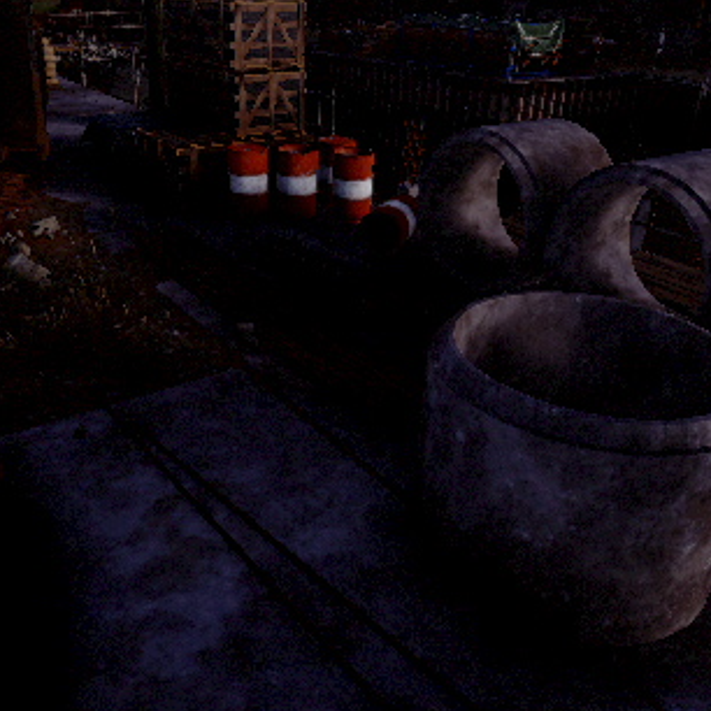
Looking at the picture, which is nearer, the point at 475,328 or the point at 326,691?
the point at 326,691

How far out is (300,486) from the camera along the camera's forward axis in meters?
4.94

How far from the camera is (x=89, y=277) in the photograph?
24.4 ft

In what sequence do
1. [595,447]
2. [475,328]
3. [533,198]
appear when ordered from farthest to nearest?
[533,198]
[475,328]
[595,447]

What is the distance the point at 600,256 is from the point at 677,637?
4.26 meters

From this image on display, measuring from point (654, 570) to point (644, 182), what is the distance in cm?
346

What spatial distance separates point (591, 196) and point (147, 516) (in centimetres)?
474

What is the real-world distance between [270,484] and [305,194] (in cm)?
589

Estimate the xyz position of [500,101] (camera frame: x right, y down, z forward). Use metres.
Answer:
(4.60, -8.29, 24.14)

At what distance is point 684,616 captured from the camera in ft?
13.4

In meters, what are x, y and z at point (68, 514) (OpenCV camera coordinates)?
(-1.79, 0.98, 4.53)

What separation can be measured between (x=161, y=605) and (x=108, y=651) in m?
0.37

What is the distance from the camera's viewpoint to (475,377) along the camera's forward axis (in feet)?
12.5

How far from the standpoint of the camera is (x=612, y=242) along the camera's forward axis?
24.9 feet

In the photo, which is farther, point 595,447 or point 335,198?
point 335,198

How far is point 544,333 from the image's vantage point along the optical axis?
492 centimetres

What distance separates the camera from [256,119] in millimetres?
10595

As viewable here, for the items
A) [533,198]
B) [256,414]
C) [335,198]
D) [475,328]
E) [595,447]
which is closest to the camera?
[595,447]

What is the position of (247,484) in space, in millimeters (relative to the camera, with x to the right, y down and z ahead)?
(-734, 841, 4918)

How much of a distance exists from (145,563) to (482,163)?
6037 mm

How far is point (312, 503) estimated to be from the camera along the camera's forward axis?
15.8ft

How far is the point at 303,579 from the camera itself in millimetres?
4212
